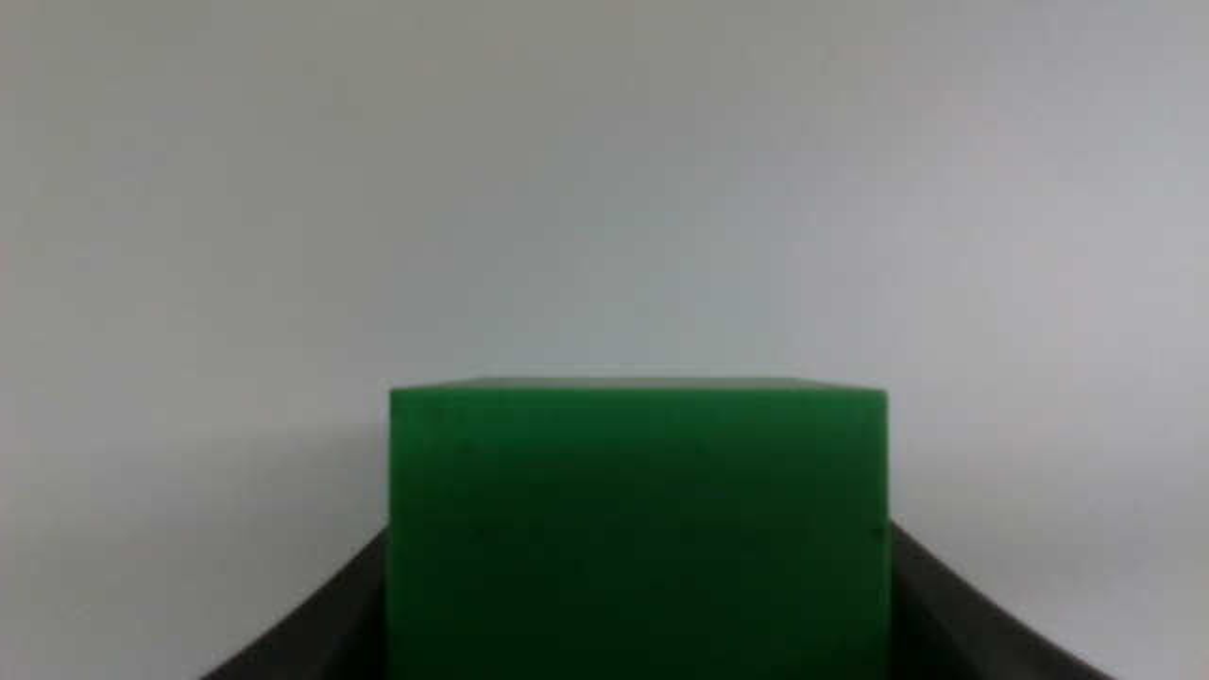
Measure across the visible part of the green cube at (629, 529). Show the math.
Actual span ≈ 5.0 cm
Edges: (390, 529), (890, 529)
Span in pixels = 890 - 390 = 500 px
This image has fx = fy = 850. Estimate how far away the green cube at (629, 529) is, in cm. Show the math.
Depth = focal length × actual span / span in pixels = 850 × 5.0 / 500 = 8.5 cm
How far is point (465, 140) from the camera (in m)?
0.172
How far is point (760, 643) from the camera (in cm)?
8.3
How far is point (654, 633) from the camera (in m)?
0.083
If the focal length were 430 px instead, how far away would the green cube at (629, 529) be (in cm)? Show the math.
Depth = focal length × actual span / span in pixels = 430 × 5.0 / 500 = 4.3 cm
